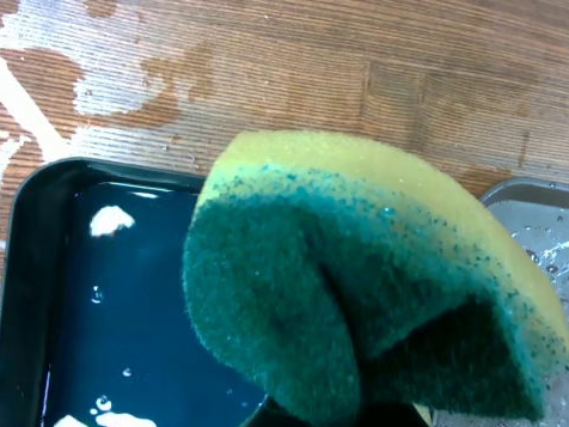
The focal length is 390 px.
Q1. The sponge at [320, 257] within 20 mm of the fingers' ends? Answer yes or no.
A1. No

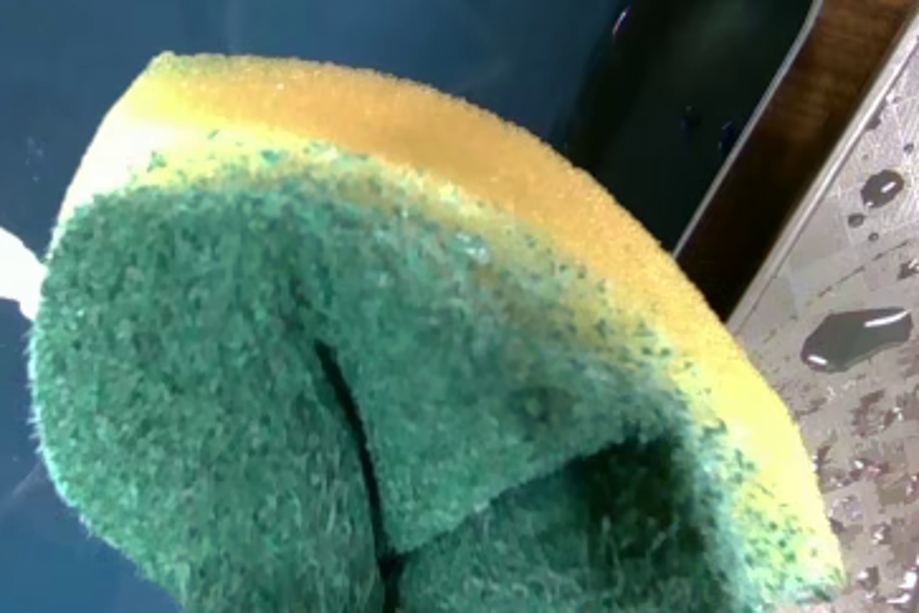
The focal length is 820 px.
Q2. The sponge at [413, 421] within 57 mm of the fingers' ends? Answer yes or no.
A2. Yes

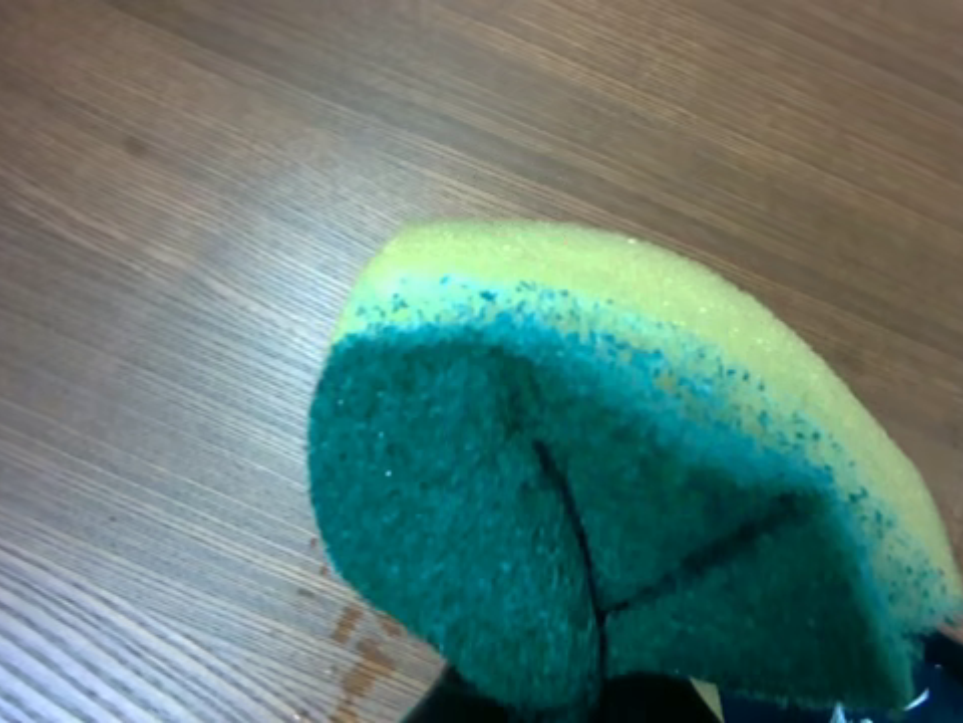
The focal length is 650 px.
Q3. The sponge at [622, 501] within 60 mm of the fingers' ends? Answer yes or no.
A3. Yes

